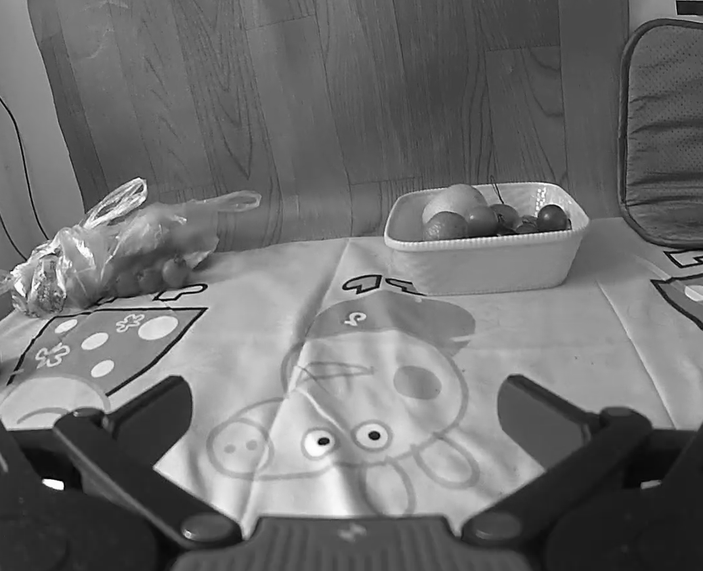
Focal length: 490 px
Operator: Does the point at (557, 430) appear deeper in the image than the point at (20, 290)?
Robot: no
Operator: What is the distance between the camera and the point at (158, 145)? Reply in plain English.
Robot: The point at (158, 145) sits about 24.0 in away.
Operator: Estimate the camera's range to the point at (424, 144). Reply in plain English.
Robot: Approximately 21.9 in.
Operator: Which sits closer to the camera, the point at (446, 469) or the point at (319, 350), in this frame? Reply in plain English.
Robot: That would be the point at (446, 469).
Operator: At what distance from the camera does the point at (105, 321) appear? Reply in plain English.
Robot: About 18.1 in from the camera.
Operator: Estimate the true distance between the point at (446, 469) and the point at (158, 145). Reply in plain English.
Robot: About 22.1 in.
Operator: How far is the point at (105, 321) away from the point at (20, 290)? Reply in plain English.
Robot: I get 5.8 in.
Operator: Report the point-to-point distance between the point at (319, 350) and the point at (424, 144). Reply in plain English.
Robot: Best guess: 12.3 in.
